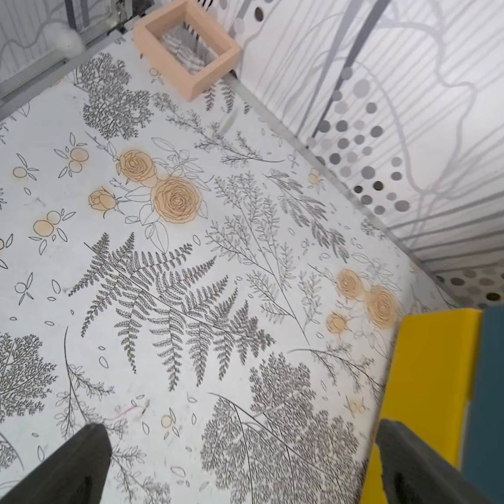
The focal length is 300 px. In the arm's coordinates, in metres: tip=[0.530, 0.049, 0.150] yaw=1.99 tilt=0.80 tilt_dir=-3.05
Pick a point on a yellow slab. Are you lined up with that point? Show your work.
Yellow slab: pixel (436, 354)
Where the gripper would land if lowered straight down: (178, 390)
Error right in the image ≈ 0.195 m
Error up in the image ≈ 0.025 m
Image right, in the arm's axes = (cos(yaw), sin(yaw)) = (cos(1.99), sin(1.99)) = (-0.407, 0.913)
Image up, in the arm's axes = (-sin(yaw), cos(yaw)) = (-0.913, -0.407)
Move = error right × image right + error up × image up = 0.195 × (-0.407, 0.913) + 0.025 × (-0.913, -0.407) = (-0.102, 0.168) m
Goal = tip + move = (0.530, 0.049) + (-0.102, 0.168) = (0.428, 0.217) m
Distance to move = √((-0.102)² + 0.168²) = 0.197 m
Lined up (within 0.02 m)? 0.197 ≥ 0.02, so no
